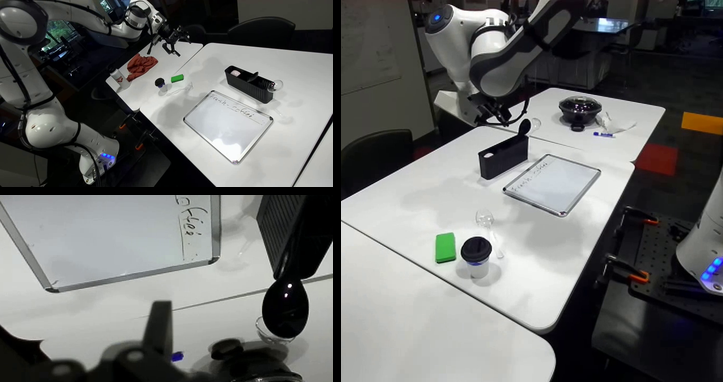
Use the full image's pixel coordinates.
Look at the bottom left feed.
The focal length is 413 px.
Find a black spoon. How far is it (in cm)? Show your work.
Location: (285, 308)
Edge pixels: (285, 273), (285, 338)
Size in the image = 338 - 273 = 65 px
True size ≈ 7.5 cm
Distance from the camera = focal length · true size / size in the image = 413 · 7.5 / 65 = 47.7 cm
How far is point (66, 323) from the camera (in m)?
0.73
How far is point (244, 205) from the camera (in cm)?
57.9
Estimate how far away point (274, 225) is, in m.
0.53
